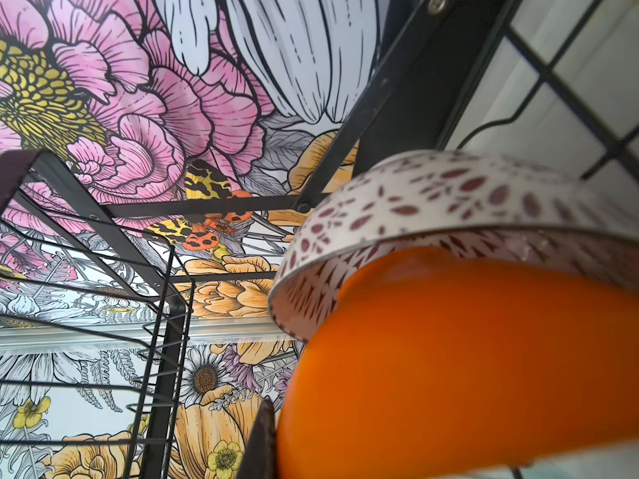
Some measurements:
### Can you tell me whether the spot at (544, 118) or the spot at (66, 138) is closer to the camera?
The spot at (544, 118).

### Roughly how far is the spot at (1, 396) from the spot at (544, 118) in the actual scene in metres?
0.904 m.

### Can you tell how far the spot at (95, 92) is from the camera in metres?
0.180 m.

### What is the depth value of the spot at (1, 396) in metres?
0.480 m.

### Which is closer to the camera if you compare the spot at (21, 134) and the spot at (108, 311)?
The spot at (21, 134).

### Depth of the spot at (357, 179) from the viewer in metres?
0.086 m.

